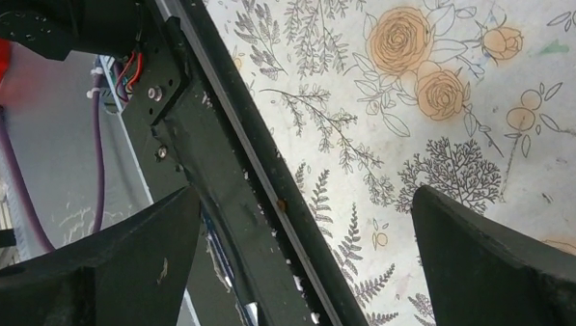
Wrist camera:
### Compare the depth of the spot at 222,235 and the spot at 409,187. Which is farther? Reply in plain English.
My answer is the spot at 222,235.

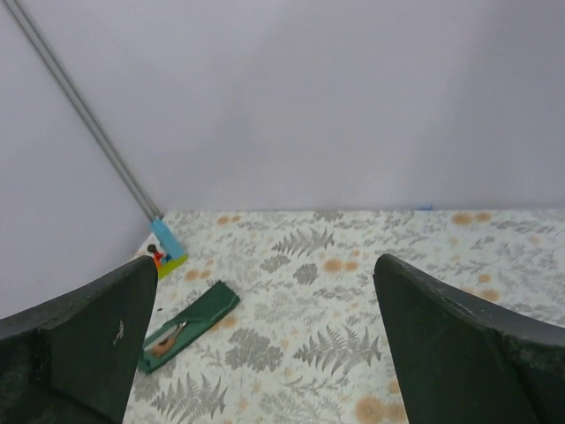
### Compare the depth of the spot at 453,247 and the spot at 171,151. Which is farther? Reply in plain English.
My answer is the spot at 171,151.

